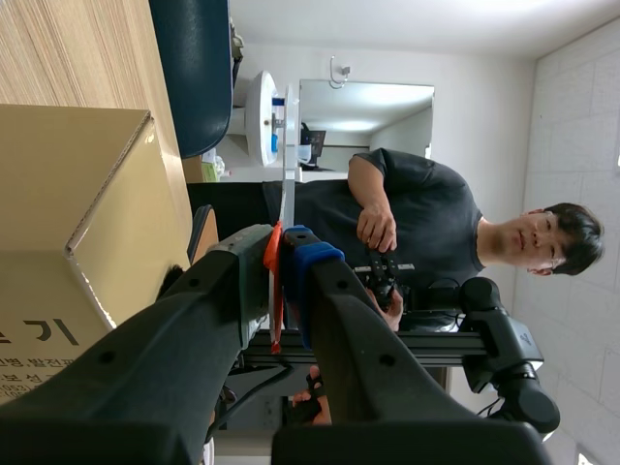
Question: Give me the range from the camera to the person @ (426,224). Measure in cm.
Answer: 104.9 centimetres

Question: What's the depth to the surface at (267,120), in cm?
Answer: 242.9 centimetres

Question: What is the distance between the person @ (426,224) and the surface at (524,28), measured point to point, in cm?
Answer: 184.4 centimetres

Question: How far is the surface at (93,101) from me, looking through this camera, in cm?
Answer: 32.7 centimetres

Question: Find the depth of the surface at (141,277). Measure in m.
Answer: 0.191 metres

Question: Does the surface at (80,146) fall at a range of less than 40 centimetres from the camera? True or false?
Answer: true

